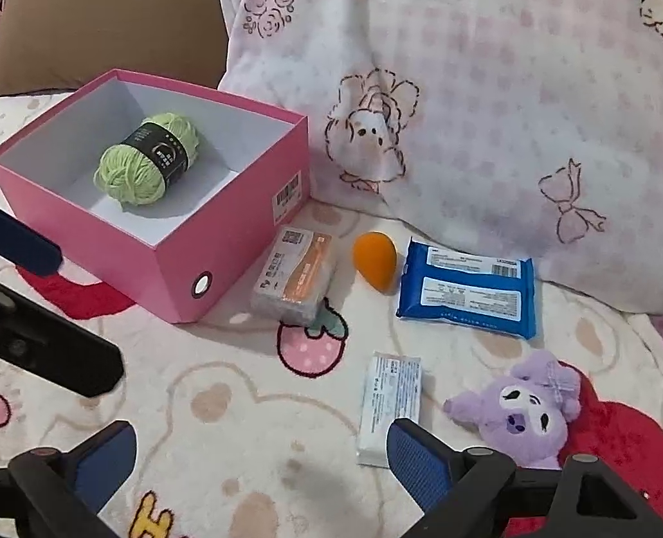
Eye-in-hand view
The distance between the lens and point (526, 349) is 0.40 m.
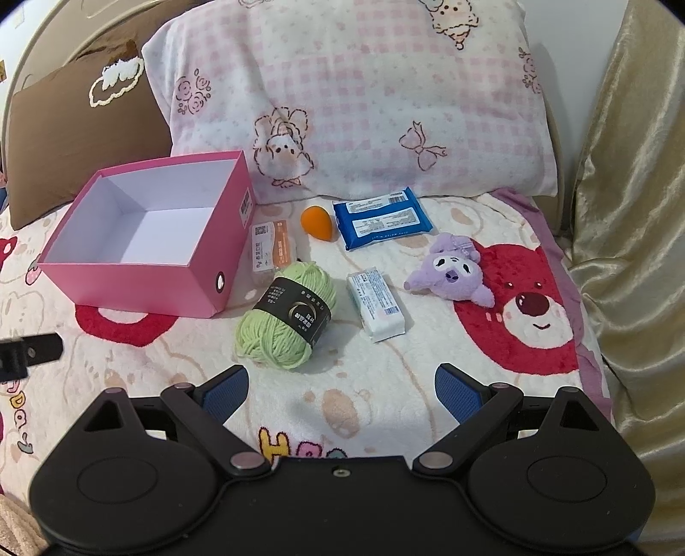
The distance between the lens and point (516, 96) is 0.38 m.
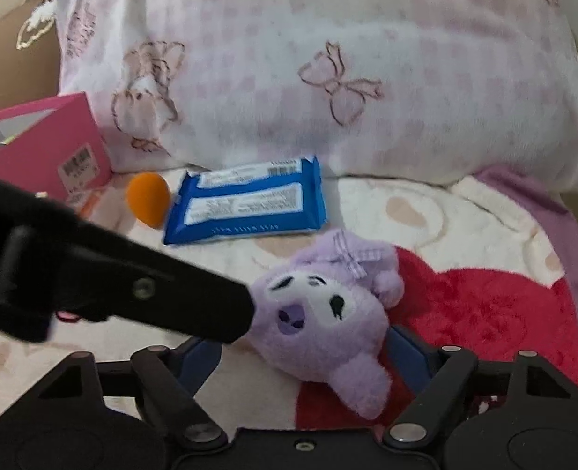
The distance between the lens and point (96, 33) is 0.35 m.
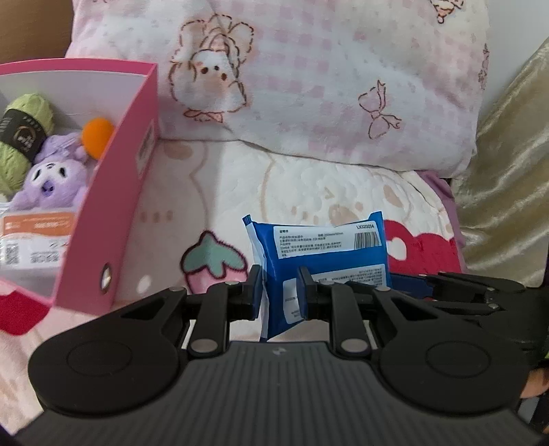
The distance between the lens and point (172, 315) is 0.08 m.
